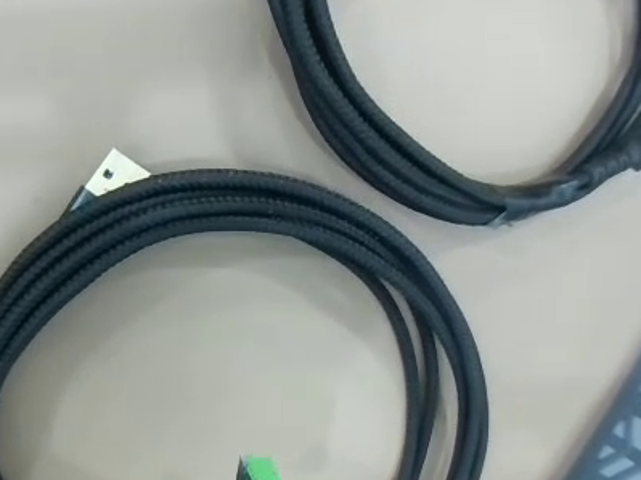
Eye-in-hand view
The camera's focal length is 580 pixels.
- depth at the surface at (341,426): 17.8 cm
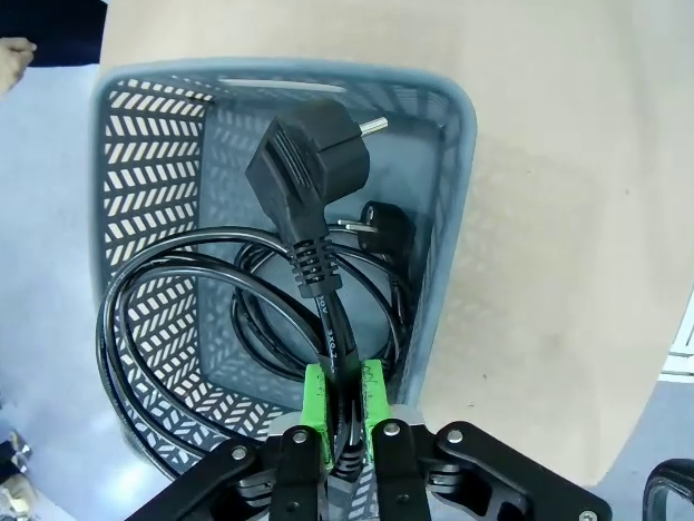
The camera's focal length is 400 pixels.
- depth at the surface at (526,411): 32.8 cm
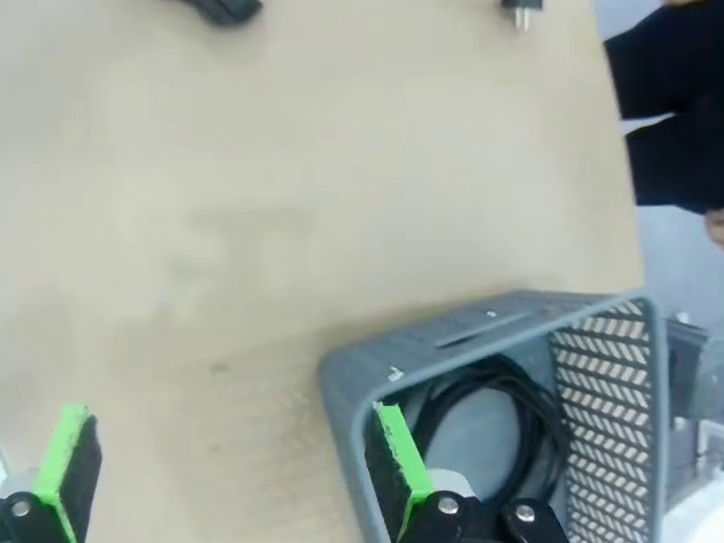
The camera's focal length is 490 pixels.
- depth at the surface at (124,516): 31.0 cm
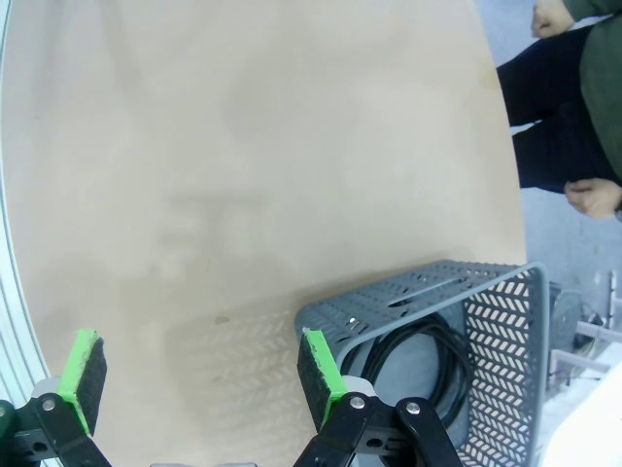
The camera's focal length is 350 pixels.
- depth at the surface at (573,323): 111.3 cm
